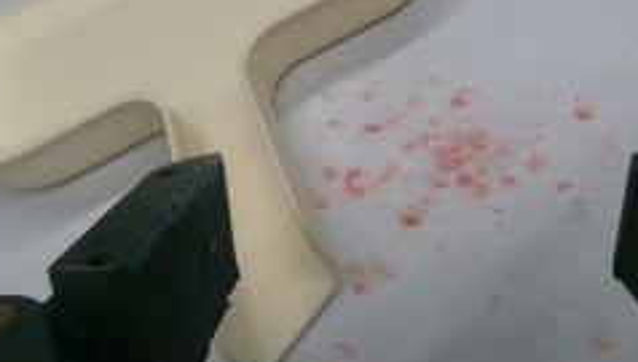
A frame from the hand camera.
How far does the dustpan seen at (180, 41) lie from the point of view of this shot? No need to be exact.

Approx. 21 centimeters

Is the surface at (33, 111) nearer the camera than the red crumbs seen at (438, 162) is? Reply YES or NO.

NO

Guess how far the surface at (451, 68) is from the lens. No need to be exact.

Approx. 16 centimeters

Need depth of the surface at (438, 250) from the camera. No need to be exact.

Approx. 14 centimeters

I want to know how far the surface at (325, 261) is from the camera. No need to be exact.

Approx. 14 centimeters

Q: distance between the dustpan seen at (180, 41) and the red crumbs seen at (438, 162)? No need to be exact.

Approx. 10 centimeters

